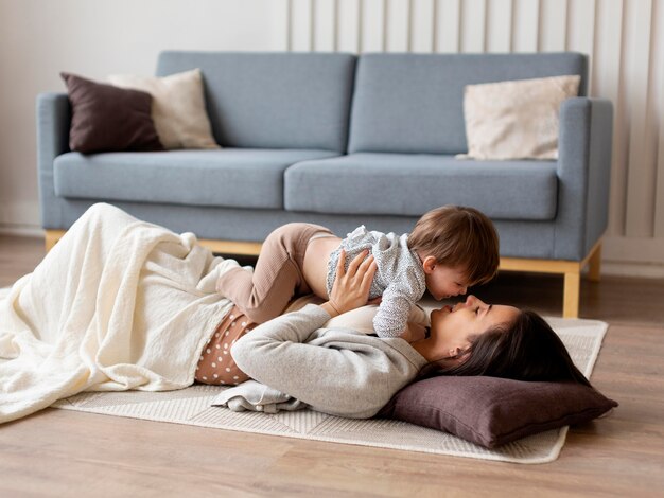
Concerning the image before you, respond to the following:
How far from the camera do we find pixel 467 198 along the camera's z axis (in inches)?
131

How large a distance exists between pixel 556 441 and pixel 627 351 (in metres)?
0.93

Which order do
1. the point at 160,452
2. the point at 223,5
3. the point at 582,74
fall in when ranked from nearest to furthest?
the point at 160,452 → the point at 582,74 → the point at 223,5

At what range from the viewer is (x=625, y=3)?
4.11 meters

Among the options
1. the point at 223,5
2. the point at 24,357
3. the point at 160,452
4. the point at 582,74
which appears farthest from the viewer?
the point at 223,5

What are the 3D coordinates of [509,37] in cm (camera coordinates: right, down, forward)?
(77, -91, 426)

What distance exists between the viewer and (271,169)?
357cm

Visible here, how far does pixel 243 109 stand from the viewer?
4266 mm

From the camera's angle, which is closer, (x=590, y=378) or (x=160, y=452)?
(x=160, y=452)

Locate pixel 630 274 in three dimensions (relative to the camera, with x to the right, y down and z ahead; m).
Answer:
(1.28, 0.11, 4.23)

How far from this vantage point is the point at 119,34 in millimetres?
4910

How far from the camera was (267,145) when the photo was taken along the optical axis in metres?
4.23

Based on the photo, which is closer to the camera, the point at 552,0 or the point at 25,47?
the point at 552,0

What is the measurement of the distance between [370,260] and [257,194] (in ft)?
4.50

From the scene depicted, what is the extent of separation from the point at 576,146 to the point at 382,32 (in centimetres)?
148

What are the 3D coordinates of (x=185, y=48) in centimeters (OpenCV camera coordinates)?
(-71, -98, 479)

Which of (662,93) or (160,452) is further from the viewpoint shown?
(662,93)

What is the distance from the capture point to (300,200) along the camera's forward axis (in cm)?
353

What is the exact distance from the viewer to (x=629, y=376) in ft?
8.52

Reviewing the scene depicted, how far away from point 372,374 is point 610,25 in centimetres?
257

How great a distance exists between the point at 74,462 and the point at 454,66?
2.60 meters

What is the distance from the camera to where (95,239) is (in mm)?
2516

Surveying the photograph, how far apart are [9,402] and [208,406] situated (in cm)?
45
